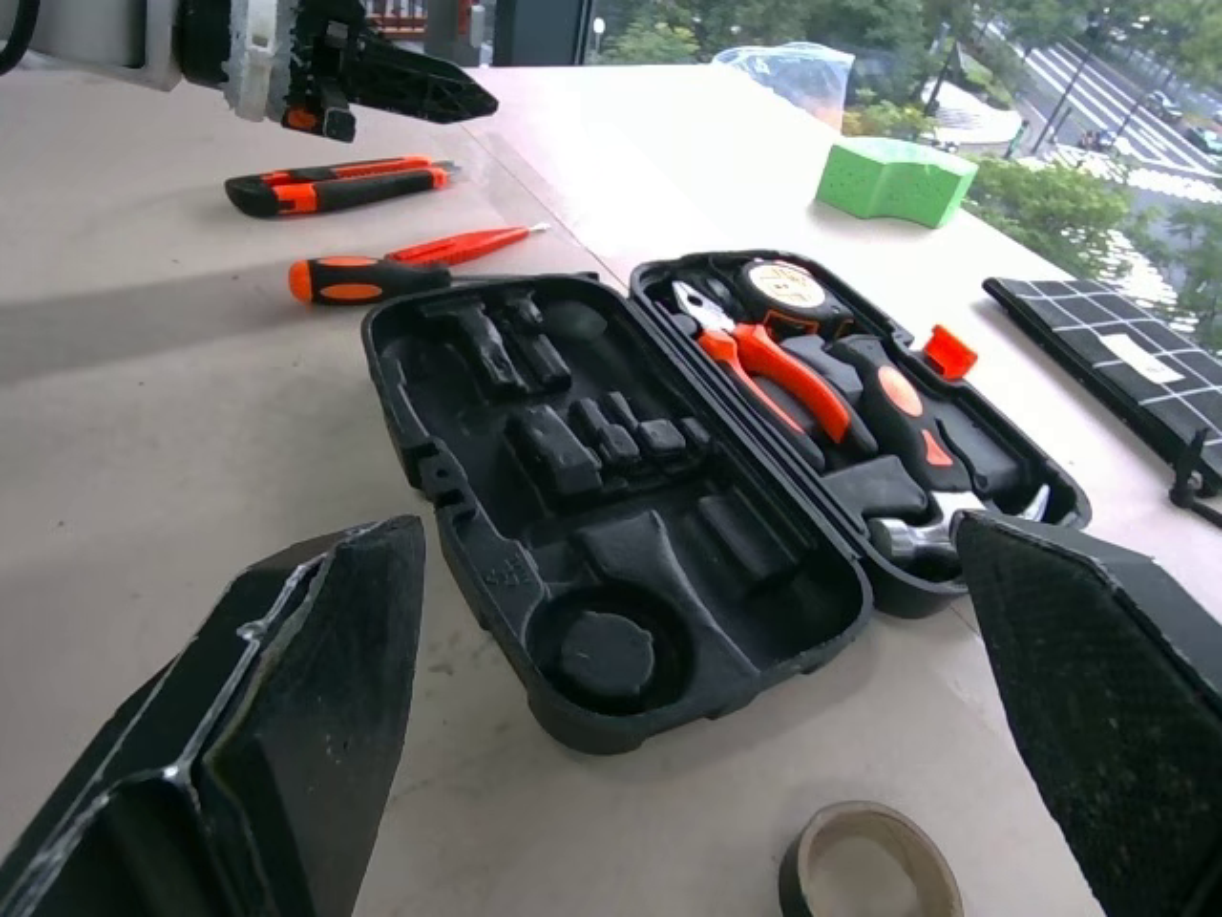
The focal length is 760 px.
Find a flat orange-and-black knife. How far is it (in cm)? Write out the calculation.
Location: (333, 184)
Endpoints: (230, 200), (450, 176)
Apparent size = sqrt((450 - 230)^2 + (200 - 176)^2) = 221 px
Real size: about 14.6 cm
Depth = focal length * real size / apparent size = 760 * 14.6 / 221 = 50.2 cm
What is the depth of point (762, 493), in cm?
33.0
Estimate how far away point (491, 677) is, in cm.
27.7
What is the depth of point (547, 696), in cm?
24.6
